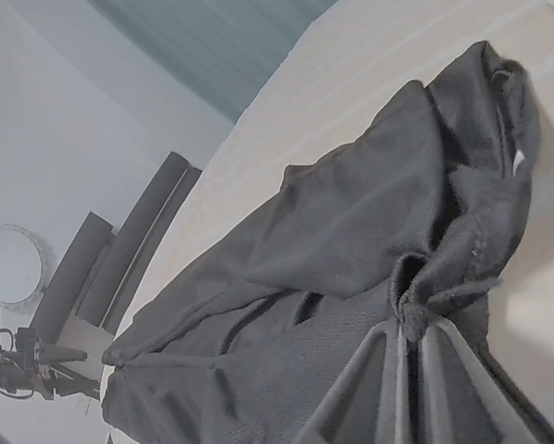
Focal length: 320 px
**What's the distance from my viewpoint to the point at (x=236, y=347) (m)? Digits only.**
0.221

**Tell me the distance between the point at (x=210, y=120) and the point at (x=234, y=35). (in m) Digits only.**
0.730

**Compute the norm of the vector from the point at (x=299, y=76) to the point at (x=356, y=303). (in m) Digits only.**
0.586

**distance the point at (x=236, y=347) and the point at (x=212, y=1)
(in m) Digits only.**
2.069

**The point at (x=212, y=1) is how far from the camera (m)? Digits only.**
1.737

**Range to the point at (x=234, y=35) (m)? Digits only.**
1.897

**depth of the point at (x=210, y=120) relative to the point at (x=288, y=266), how much more
(in m) Digits only.**
2.301

